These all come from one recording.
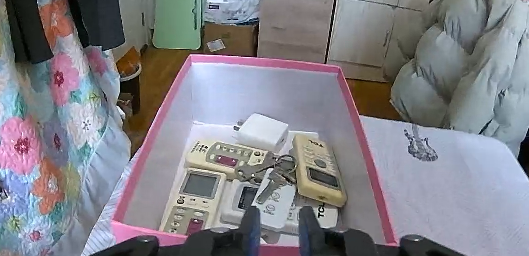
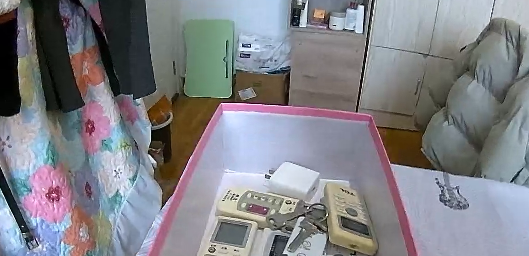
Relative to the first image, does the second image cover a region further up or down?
up
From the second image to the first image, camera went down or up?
down
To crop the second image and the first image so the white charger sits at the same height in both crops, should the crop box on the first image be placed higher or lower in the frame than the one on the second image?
higher
